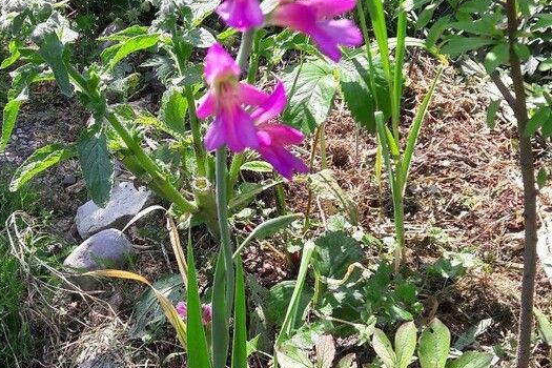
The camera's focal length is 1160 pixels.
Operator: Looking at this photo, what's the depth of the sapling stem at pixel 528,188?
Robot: About 101.9 centimetres.
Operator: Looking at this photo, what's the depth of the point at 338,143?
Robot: About 148.8 centimetres.
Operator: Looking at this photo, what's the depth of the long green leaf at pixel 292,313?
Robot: About 109.8 centimetres.
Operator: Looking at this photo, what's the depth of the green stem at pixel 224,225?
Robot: About 84.7 centimetres.
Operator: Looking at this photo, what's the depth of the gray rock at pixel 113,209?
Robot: About 145.3 centimetres.
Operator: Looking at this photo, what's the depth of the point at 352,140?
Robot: About 150.4 centimetres.
